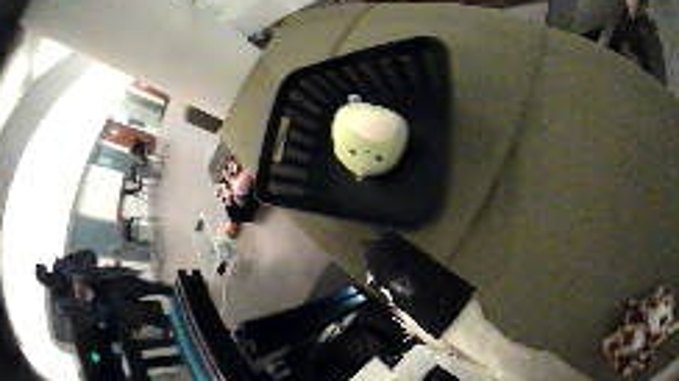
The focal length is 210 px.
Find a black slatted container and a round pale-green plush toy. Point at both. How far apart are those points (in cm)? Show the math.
Black slatted container: at (402, 76), depth: about 38.9 cm
Round pale-green plush toy: at (368, 132), depth: about 33.4 cm
Gap in the image plane: about 14.6 cm
Depth gap = 38.9 - 33.4 = 5.5 cm
Distance = sqrt(gap in the image plane^2 + depth gap^2) = sqrt(14.6^2 + 5.5^2) = 15.6 cm
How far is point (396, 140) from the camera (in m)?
0.346
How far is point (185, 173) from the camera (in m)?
2.457
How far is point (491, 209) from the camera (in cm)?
32.6
